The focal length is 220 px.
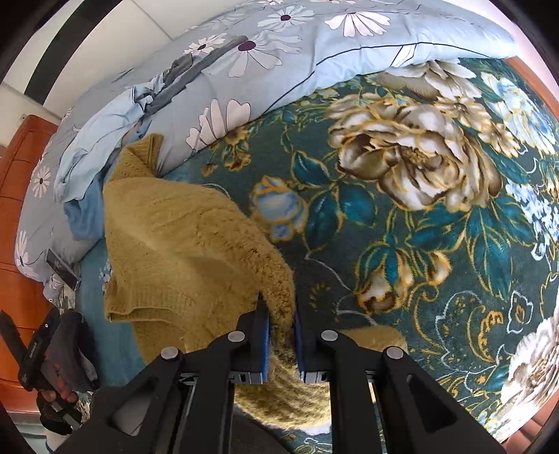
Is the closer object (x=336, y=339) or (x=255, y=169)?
(x=336, y=339)

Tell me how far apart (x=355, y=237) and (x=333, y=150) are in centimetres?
11.0

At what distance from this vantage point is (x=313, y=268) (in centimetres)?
21.9

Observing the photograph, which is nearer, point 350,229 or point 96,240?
point 350,229

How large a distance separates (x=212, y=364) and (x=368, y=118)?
0.968 feet

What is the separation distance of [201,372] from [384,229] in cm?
20.0

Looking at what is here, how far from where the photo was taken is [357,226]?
0.210 metres

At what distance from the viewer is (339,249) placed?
0.213 metres

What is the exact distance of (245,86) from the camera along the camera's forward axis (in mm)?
260

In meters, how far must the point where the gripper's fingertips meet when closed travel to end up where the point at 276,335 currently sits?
0.039

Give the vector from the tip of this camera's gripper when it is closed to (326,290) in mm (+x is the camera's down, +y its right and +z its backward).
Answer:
(14, 48, -80)

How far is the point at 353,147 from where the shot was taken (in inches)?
8.95

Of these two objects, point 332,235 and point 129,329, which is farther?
point 129,329

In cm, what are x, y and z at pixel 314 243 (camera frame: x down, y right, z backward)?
(0.4, 3.8, -22.4)

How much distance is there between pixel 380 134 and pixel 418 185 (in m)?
0.079

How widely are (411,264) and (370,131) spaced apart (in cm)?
16.5

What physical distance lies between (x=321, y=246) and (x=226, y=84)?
293mm

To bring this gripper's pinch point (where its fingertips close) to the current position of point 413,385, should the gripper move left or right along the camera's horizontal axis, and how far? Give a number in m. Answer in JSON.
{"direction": "right", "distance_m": 0.045}

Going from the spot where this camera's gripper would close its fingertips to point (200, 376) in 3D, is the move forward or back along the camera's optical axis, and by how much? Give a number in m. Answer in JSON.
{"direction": "back", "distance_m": 0.073}

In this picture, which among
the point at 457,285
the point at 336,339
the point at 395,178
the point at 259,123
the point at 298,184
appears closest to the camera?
the point at 336,339

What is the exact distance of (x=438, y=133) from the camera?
0.189 meters

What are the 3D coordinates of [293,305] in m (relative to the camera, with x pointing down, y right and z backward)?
(0.030, 0.007, -0.096)

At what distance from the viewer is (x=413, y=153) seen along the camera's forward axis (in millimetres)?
198

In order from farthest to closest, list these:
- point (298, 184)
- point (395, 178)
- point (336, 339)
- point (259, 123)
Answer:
point (259, 123)
point (298, 184)
point (395, 178)
point (336, 339)

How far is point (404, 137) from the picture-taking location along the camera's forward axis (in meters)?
0.206

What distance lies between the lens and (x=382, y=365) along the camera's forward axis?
2.45 inches

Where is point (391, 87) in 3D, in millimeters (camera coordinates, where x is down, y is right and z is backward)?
(-224, 165, -223)
